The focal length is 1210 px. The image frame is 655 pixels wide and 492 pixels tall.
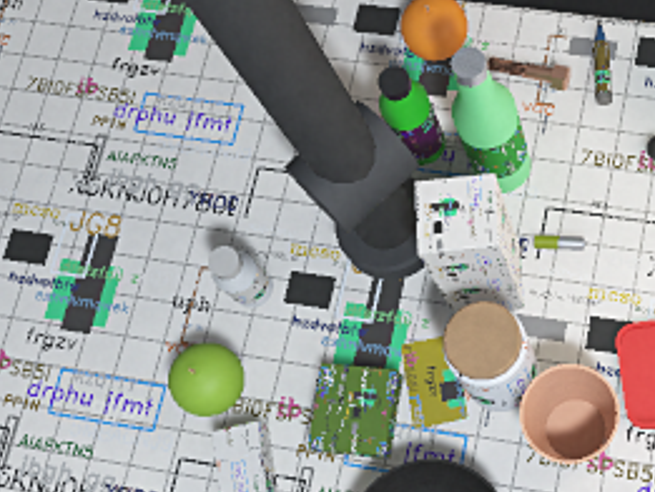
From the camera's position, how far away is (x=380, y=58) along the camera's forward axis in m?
1.32

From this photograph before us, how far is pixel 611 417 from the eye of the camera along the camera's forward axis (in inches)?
42.69

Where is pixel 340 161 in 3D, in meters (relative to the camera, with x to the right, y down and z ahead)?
(0.012, -0.069, 1.016)

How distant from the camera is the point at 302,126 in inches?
37.70

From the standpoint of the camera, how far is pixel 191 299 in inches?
50.45

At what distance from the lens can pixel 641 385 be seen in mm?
1129

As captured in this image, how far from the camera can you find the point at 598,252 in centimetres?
118.5

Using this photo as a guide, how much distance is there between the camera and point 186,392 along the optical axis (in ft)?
3.88

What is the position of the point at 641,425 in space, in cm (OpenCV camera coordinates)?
(29.2, 16.9, 110.7)

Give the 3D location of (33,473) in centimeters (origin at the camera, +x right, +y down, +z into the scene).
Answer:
(-28.3, 22.4, 126.4)

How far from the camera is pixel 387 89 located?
3.727 ft

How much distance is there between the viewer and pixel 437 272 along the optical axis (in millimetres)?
1072
